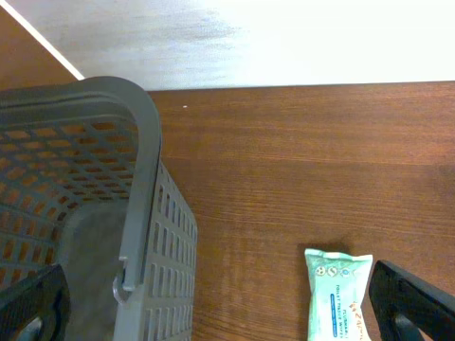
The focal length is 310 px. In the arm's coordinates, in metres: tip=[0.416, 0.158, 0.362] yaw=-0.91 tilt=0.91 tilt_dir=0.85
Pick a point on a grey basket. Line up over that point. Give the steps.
Grey basket: pixel (139, 189)
Spot straight below the gripper: (282, 305)
Offset right in the picture ≈ -0.078 m
Offset up in the picture ≈ 0.068 m
Picture right, in the arm's axes = (cos(yaw), sin(yaw)) = (cos(-0.91), sin(-0.91)) = (0.614, -0.790)
Picture up, in the arm's axes = (-sin(yaw), cos(yaw)) = (0.790, 0.614)
Move = offset right × picture right + offset up × picture up = -0.078 × (0.614, -0.790) + 0.068 × (0.790, 0.614) = (0.006, 0.103) m
Goal = tip + move = (0.416, 0.158) + (0.006, 0.103) = (0.422, 0.261) m
Distance to move = √(0.006² + 0.103²) = 0.103 m
Lined up already (within 0.02 m)? 0.103 ≥ 0.02, so no
